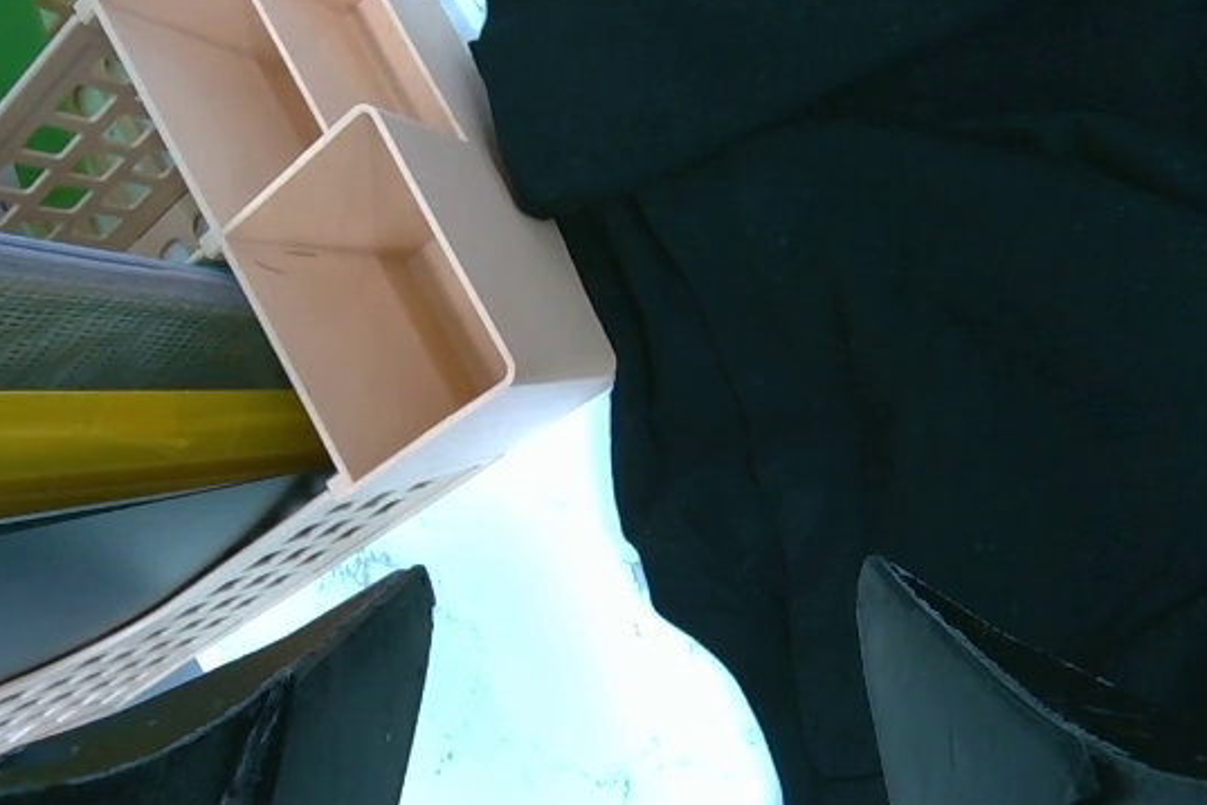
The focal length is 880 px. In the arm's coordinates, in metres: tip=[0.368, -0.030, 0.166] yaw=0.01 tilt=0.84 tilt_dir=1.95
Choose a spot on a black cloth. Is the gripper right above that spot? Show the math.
Black cloth: at (960, 237)
Spot straight below the gripper: (815, 490)
Error right in the image ≈ 0.042 m
Error up in the image ≈ 0.075 m
Image right, in the arm's axes = (cos(yaw), sin(yaw)) = (cos(0.01), sin(0.01)) = (1.000, 0.010)
Image up, in the arm's axes = (-sin(yaw), cos(yaw)) = (-0.010, 1.000)
Move = error right × image right + error up × image up = 0.042 × (1.000, 0.010) + 0.075 × (-0.010, 1.000) = (0.041, 0.075) m
Target = tip + move = (0.368, -0.030) + (0.041, 0.075) = (0.409, 0.045) m
Distance to move = √(0.041² + 0.075²) = 0.085 m
Lined up (within 0.02 m)? 0.085 ≥ 0.02, so no
